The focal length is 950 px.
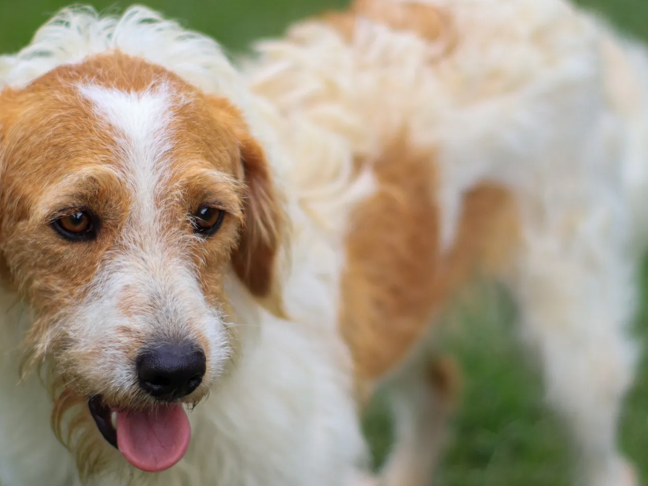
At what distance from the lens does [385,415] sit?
17.1ft

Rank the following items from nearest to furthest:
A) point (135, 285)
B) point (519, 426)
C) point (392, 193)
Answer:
point (135, 285), point (392, 193), point (519, 426)

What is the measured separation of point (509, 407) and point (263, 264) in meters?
2.71

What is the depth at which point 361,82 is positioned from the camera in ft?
11.7

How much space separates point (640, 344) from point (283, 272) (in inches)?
118

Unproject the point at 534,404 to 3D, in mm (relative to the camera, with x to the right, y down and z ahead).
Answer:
(1115, 854, 5028)

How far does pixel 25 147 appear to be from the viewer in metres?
2.39

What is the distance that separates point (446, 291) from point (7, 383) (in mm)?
1804

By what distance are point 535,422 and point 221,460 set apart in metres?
2.63

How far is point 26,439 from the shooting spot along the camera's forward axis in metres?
2.74

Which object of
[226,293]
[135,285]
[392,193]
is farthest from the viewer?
[392,193]

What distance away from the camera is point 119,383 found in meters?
2.27

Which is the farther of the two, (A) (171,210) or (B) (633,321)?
(B) (633,321)

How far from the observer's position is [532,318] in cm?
396

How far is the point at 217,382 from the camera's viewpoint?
8.09ft

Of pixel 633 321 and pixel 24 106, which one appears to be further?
pixel 633 321

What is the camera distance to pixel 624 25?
938cm

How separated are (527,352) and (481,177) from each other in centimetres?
86

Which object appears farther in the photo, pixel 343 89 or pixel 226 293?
pixel 343 89

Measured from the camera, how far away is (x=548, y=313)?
12.9 feet

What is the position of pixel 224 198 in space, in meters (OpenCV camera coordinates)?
(-0.26, -0.12, 2.47)

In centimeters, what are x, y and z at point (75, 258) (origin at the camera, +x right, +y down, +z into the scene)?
(-62, 4, 236)

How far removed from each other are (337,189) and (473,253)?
86 centimetres
